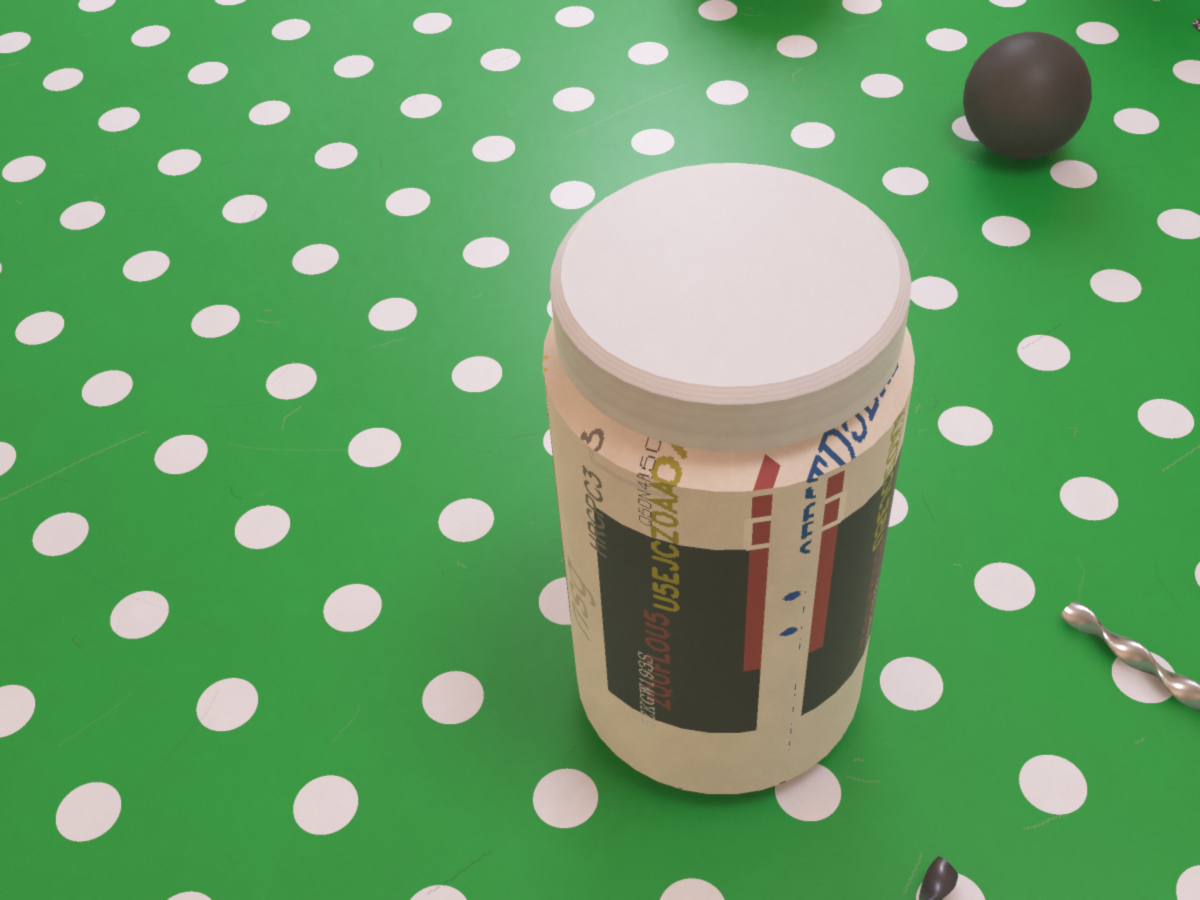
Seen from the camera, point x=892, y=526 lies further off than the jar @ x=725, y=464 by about 132mm.
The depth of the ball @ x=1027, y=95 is 433mm.
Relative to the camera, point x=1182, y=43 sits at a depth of 502mm.
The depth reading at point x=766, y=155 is 470mm.
